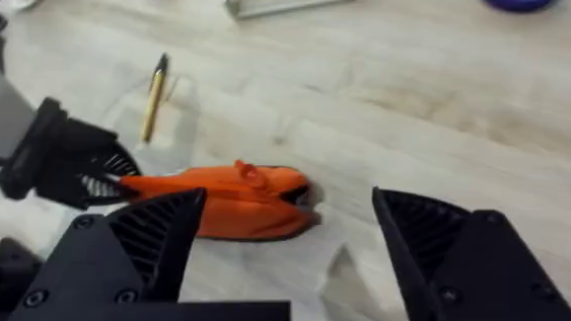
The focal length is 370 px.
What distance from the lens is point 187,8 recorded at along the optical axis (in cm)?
61.4

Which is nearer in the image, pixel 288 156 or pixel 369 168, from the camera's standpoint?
pixel 369 168

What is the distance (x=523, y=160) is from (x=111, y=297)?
40.7cm

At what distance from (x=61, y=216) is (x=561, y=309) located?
2.026 ft

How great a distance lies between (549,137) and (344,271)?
0.840 ft

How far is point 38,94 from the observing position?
0.662 meters

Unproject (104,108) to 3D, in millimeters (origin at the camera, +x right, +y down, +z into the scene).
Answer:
(-291, -84, 599)

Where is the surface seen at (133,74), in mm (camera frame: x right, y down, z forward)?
(-247, -140, 604)

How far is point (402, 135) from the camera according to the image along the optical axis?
43.2 centimetres

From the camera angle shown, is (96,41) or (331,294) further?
(96,41)

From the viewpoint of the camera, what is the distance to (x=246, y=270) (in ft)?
1.446

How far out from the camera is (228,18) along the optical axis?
578 millimetres

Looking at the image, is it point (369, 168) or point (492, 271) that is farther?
point (369, 168)

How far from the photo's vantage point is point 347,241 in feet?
1.359

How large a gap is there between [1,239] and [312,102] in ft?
1.705

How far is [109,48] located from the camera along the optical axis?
0.642 m

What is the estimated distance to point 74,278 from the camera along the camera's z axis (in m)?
0.115

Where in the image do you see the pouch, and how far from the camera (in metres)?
[226, 204], 0.386 metres
